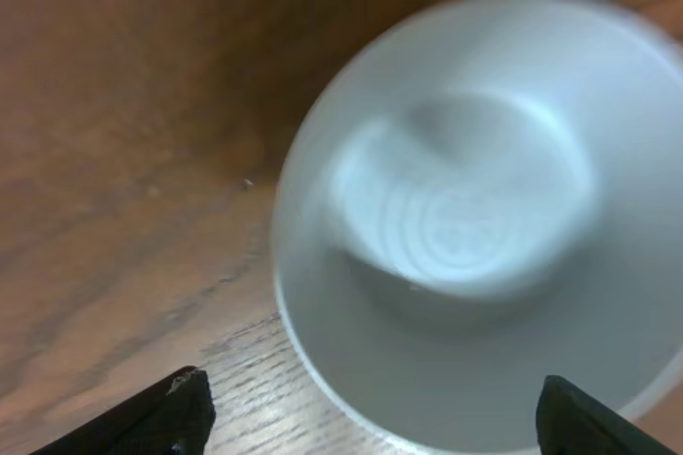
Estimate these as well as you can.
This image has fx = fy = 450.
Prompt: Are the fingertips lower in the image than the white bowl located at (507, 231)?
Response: Yes.

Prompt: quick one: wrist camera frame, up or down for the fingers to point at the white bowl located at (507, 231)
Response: Go up to aim at the white bowl located at (507, 231).

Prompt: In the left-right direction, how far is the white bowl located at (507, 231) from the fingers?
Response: Close to 4.8 cm right.

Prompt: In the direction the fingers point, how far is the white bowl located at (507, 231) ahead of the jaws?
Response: Looks like 7.0 cm.

